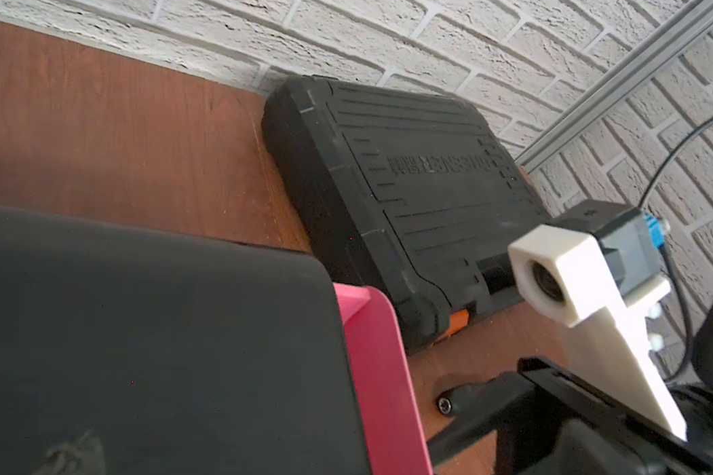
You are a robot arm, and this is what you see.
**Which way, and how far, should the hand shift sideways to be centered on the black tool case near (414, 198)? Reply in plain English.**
Compared with the fingertips, the black tool case near (414, 198) sits off to the side by 7.9 centimeters right.

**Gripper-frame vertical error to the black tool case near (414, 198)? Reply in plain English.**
For the arm to point straight at the black tool case near (414, 198), its up/down shift in the tool frame is 13.0 centimeters down.

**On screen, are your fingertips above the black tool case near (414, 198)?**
No.

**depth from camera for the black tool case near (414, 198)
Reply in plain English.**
The z-distance from the camera to the black tool case near (414, 198) is 45.1 centimeters.

